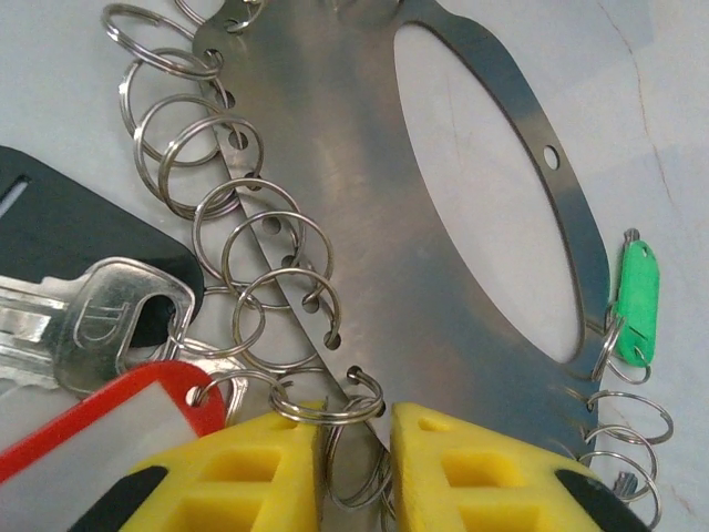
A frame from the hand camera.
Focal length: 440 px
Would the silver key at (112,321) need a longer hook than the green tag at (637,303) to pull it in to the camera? no
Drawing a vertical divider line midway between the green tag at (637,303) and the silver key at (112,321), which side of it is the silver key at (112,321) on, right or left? left
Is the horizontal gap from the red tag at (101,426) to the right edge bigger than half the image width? yes
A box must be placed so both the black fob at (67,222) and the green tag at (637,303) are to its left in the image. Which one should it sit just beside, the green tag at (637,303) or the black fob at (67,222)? the green tag
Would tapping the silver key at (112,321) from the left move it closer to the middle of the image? yes
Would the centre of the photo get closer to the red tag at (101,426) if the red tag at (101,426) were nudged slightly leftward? no
